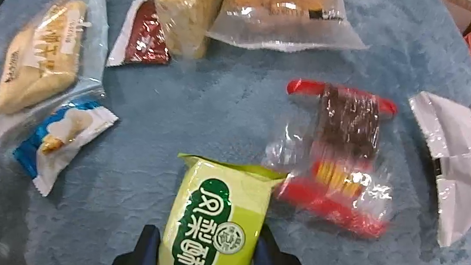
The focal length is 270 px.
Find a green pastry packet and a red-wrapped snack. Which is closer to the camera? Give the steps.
Green pastry packet: pixel (220, 207), depth ~ 11.1 cm
Red-wrapped snack: pixel (339, 179), depth ~ 13.4 cm
Depths: 11.1 < 13.4
Answer: green pastry packet
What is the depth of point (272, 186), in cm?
11.2
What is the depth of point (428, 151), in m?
0.141
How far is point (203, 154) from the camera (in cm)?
16.6
